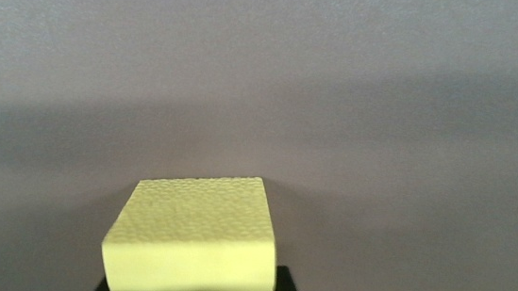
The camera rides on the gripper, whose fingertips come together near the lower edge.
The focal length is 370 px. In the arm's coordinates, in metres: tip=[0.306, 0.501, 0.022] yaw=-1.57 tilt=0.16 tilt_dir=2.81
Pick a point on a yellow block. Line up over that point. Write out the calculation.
Yellow block: at (192, 268)
Where the gripper would land: (200, 280)
Offset right in the image ~ 0.001 m
Offset up in the image ~ 0.029 m
Image right, in the arm's axes = (cos(yaw), sin(yaw)) = (cos(-1.57), sin(-1.57)) = (0.001, -1.000)
Image up, in the arm's axes = (-sin(yaw), cos(yaw)) = (1.000, 0.001)
Move = offset right * image right + offset up * image up = 0.001 * (0.001, -1.000) + 0.029 * (1.000, 0.001) = (0.029, -0.001) m
Goal = tip + move = (0.306, 0.501) + (0.029, -0.001) = (0.335, 0.500) m
Distance to move = sqrt(0.029**2 + (-0.001)**2) = 0.029 m
Already lined up (within 0.02 m)? 0.029 >= 0.02, so no
